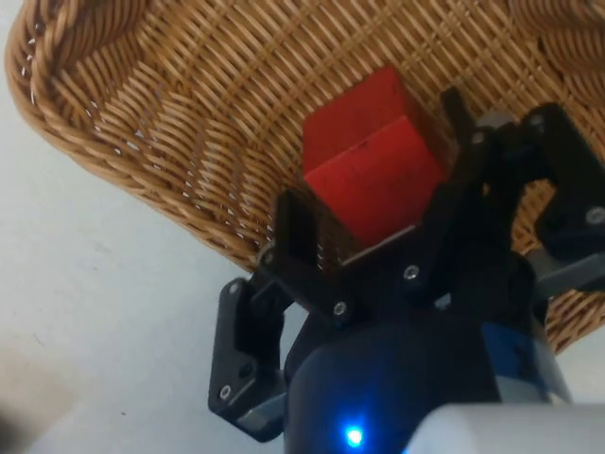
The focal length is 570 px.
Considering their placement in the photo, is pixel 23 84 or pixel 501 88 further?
pixel 501 88

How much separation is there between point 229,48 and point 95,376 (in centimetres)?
27.1

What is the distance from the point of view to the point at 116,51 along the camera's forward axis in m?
0.24

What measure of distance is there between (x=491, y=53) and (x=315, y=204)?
0.11 metres

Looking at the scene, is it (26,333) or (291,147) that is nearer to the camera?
(291,147)

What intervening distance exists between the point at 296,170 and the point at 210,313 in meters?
0.13

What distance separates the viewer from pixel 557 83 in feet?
0.90

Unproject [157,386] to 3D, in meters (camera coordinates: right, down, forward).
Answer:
(-0.109, 0.110, 0.428)

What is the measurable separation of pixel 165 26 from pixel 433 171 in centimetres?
13.1

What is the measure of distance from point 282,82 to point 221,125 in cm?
3.6

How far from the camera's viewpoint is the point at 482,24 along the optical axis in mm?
258

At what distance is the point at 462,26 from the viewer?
0.26 m

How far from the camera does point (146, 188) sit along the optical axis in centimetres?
24.3

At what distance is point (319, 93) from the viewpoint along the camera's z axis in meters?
0.27

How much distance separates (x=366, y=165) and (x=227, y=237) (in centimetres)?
7.1

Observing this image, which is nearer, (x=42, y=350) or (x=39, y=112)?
(x=39, y=112)

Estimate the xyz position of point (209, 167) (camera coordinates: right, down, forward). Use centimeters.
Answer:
(-4.4, -3.2, 26.6)

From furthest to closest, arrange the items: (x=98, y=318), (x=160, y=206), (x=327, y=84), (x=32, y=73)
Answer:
(x=98, y=318) → (x=327, y=84) → (x=160, y=206) → (x=32, y=73)

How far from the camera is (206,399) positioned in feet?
1.44

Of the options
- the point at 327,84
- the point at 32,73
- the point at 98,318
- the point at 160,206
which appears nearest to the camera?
the point at 32,73

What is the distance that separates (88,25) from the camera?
21.4 cm

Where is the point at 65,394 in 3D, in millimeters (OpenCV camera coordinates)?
(-177, 117, 430)

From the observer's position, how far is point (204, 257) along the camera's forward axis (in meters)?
0.35
